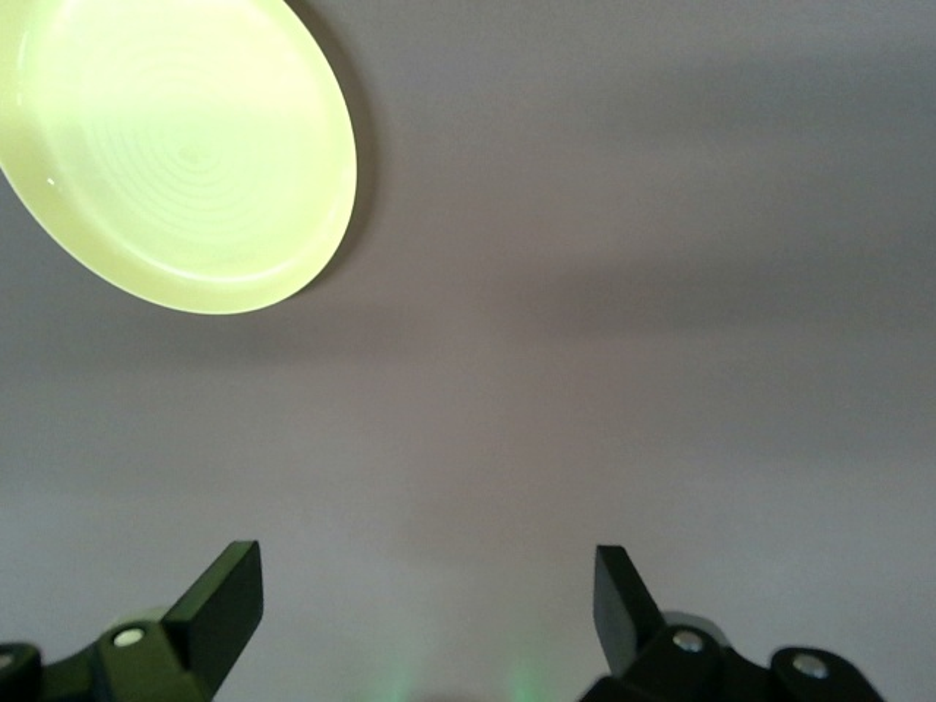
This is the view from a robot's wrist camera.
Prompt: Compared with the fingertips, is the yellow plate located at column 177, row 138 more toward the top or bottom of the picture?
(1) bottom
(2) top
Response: 2

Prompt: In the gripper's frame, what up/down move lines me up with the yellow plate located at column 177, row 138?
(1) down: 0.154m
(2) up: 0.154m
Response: 2

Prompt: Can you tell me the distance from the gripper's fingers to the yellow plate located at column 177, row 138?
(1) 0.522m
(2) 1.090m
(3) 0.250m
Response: 3

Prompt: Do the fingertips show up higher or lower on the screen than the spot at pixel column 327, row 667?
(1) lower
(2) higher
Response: 2

